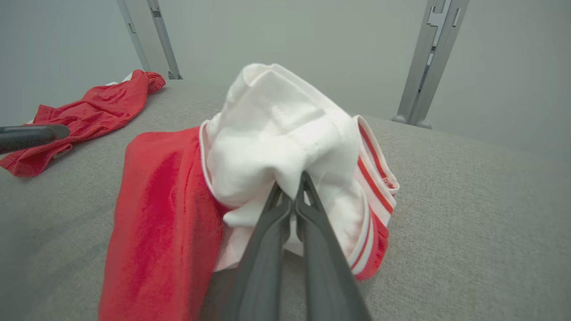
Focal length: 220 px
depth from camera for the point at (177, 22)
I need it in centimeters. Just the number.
82.7
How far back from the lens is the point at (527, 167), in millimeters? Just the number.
239
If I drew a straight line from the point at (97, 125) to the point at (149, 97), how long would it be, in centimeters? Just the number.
13.7
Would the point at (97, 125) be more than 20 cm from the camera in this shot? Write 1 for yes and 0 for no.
1
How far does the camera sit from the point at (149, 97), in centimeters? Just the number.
43.3
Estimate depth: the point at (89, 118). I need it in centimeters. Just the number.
31.5
